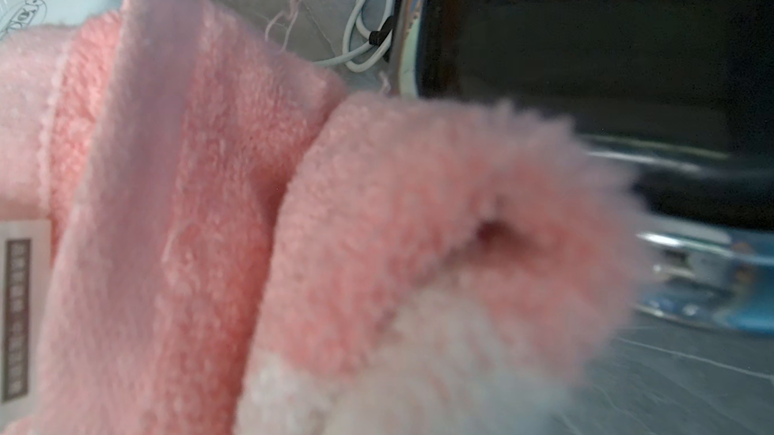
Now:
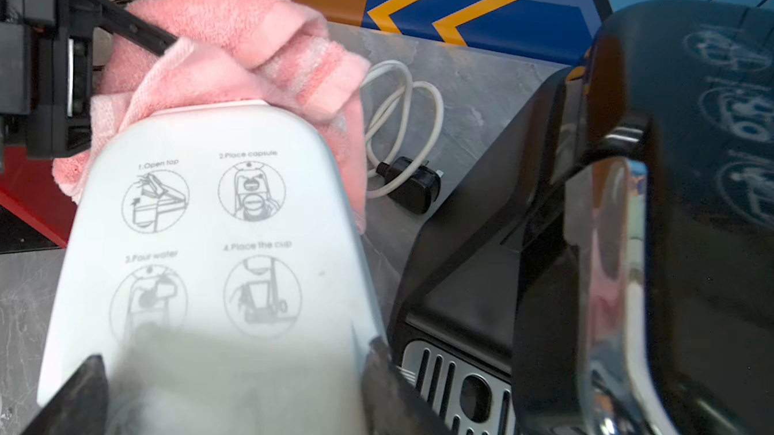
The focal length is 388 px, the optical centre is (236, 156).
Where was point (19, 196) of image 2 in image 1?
hidden
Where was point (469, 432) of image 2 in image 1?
hidden
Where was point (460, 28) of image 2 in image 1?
out of view
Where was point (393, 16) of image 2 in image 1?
out of view
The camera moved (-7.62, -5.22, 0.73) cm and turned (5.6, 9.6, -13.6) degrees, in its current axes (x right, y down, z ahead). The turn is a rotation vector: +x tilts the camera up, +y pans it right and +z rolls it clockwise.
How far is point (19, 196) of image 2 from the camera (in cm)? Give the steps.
In image 1: hidden, so can't triangulate
Depth by eye ≈ 31.6 cm
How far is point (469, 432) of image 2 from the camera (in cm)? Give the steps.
In image 1: hidden, so can't triangulate
Depth by eye ≈ 26.7 cm
